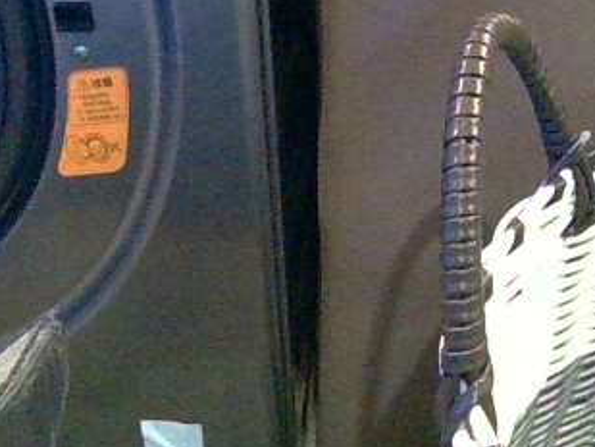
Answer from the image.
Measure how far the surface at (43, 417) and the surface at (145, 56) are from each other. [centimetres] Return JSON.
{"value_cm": 28}

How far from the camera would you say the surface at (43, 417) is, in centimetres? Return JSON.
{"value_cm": 9}

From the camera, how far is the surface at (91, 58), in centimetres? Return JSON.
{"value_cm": 36}

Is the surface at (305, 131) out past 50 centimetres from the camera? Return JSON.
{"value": false}

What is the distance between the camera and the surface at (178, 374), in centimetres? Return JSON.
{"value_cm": 47}

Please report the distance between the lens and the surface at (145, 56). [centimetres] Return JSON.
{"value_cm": 36}

